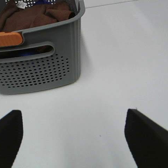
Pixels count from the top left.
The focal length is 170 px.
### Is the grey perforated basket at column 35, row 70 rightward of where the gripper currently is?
No.

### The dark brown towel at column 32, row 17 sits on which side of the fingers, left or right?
Left.

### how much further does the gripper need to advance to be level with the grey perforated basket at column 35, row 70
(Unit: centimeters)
About 25.5 centimeters.

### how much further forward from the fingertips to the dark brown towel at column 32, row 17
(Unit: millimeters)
About 346 millimeters.

